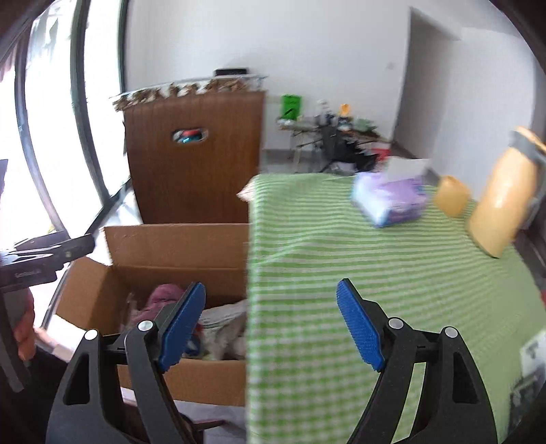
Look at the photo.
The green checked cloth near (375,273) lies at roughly 10.2 inches from the camera.
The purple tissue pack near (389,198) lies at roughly 12.0 inches from the camera.
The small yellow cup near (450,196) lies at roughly 14.8 inches from the camera.
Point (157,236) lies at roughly 12.9 inches from the camera.
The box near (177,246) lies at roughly 13.2 inches from the camera.
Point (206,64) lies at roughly 64.3 inches from the camera.
